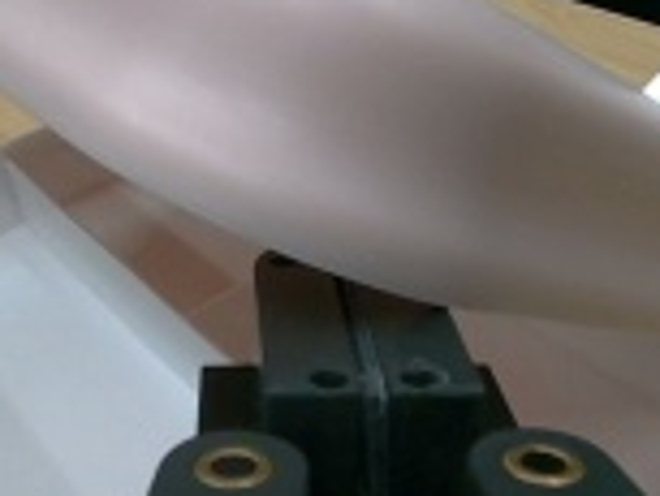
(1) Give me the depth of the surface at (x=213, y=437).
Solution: around 7.3 cm
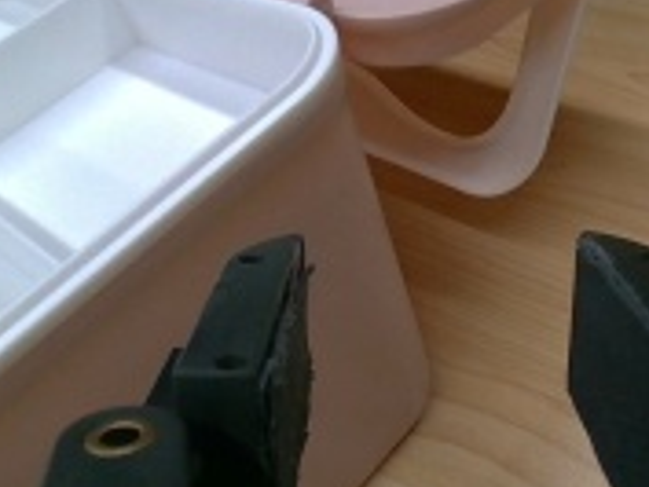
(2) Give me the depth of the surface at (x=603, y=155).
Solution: around 30.6 cm
